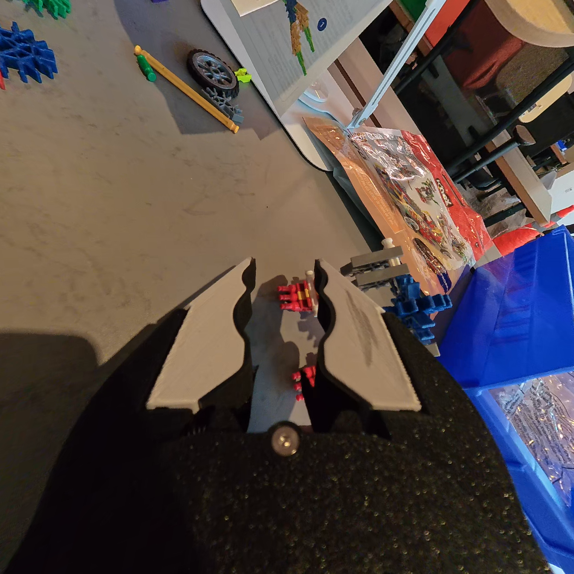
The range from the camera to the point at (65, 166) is 13.1 cm.
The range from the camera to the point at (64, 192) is 12.7 cm.
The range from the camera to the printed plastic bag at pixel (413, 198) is 33.0 cm.
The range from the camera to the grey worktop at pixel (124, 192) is 14.3 cm.
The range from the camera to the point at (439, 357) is 23.3 cm.
